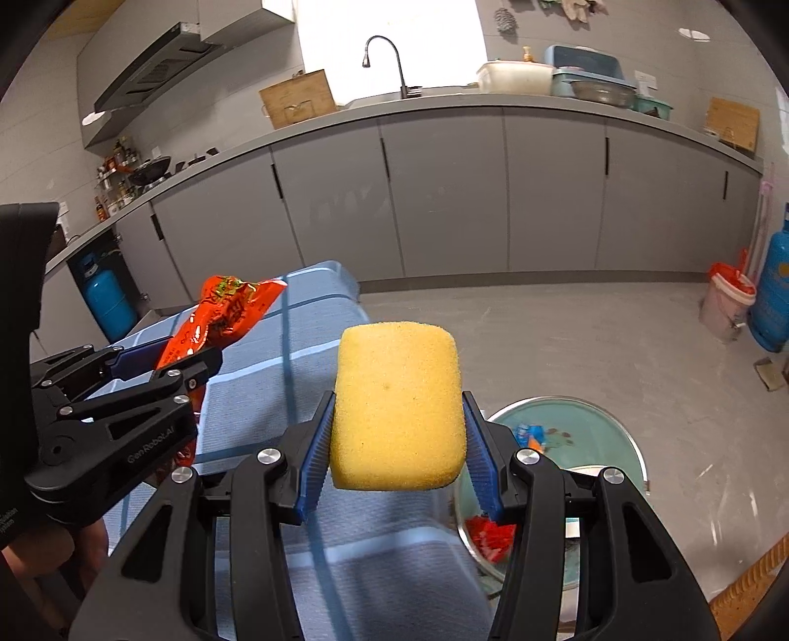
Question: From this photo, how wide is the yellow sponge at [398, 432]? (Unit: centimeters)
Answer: The width across the yellow sponge at [398, 432] works out to 4.8 centimeters.

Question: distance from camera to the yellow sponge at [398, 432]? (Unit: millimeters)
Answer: The z-distance from the camera to the yellow sponge at [398, 432] is 103 millimeters.

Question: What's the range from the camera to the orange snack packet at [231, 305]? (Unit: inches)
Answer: The orange snack packet at [231, 305] lies at roughly 6.8 inches from the camera.

